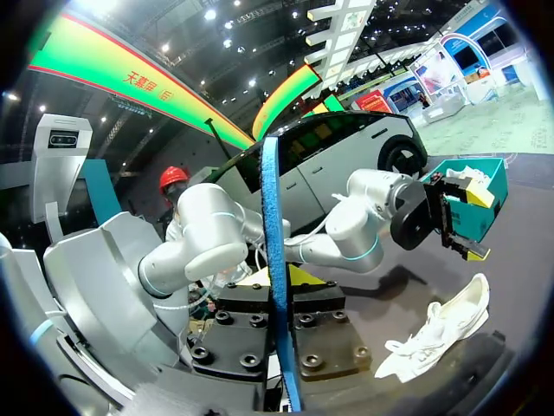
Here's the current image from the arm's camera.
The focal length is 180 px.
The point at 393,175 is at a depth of 0.313 m.
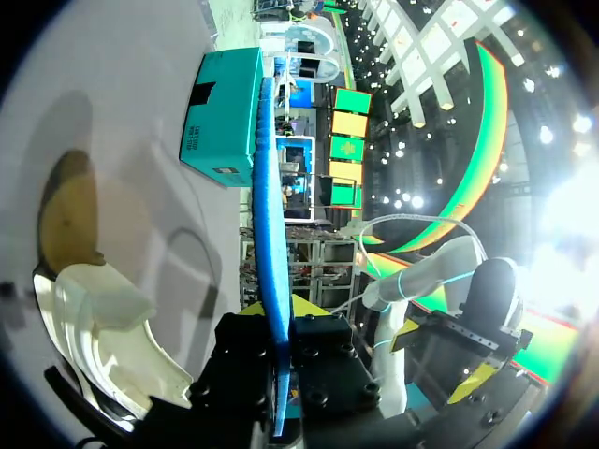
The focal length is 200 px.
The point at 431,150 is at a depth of 3.947 m.
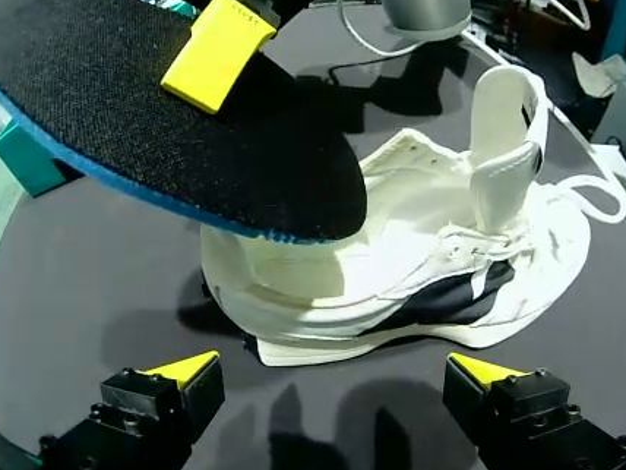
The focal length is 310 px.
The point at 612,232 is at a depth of 0.230 m.
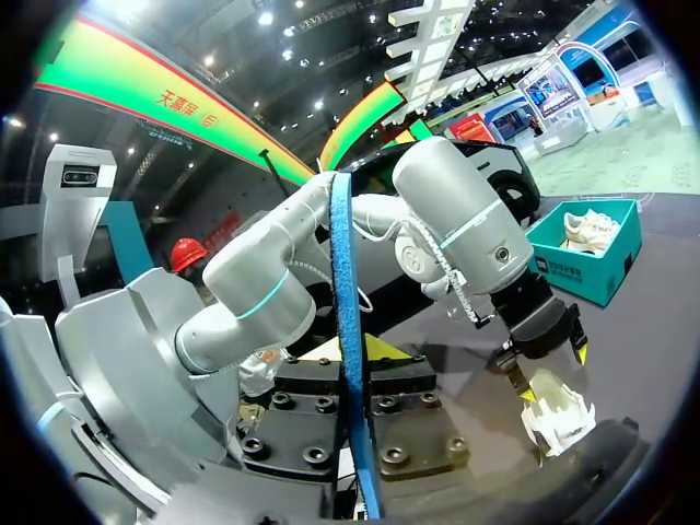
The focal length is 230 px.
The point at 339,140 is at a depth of 6.286 m.
